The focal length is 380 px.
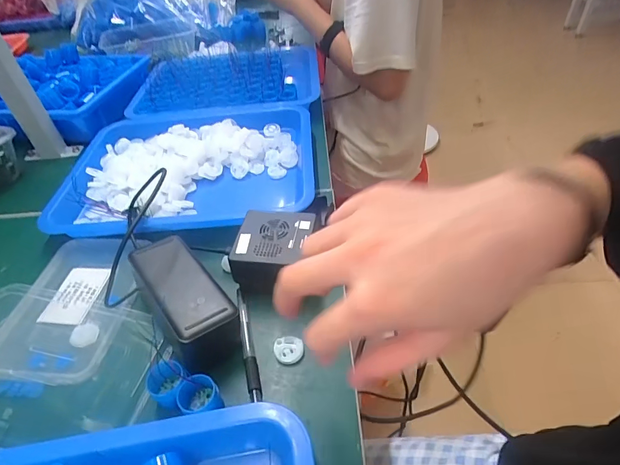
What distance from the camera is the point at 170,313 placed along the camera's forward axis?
316 millimetres

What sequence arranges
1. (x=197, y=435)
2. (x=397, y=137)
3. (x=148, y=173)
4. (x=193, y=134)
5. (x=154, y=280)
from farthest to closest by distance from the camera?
(x=397, y=137), (x=193, y=134), (x=148, y=173), (x=154, y=280), (x=197, y=435)

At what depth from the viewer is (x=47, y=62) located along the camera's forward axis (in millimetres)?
730

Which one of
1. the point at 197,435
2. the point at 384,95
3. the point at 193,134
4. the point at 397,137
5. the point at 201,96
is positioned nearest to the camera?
the point at 197,435

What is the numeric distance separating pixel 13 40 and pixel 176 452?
122.9 centimetres

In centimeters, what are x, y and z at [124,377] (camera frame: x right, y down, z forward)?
(-16.0, 12.5, 32.7)

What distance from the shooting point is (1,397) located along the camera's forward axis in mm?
325

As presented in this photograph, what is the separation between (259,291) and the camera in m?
0.384

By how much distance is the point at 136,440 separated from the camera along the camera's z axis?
0.267 metres

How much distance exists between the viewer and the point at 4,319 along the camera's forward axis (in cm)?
36.9

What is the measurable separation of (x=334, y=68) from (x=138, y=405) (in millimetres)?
693

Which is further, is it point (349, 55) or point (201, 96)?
point (349, 55)

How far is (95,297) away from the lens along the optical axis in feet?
1.267

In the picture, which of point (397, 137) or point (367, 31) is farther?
point (397, 137)

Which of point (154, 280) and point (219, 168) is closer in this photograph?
point (154, 280)

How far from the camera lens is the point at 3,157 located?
0.548m

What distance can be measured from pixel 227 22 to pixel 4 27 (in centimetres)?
70.2

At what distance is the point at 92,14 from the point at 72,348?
848 mm

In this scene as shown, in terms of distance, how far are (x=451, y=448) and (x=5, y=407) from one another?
1.434 ft

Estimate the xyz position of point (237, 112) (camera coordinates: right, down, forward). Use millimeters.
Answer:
(-116, -192, 612)

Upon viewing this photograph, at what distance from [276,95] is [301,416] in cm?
50.8

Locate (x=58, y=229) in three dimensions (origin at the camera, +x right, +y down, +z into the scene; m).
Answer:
(-0.291, -0.004, 0.439)

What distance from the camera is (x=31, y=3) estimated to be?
1.138 meters
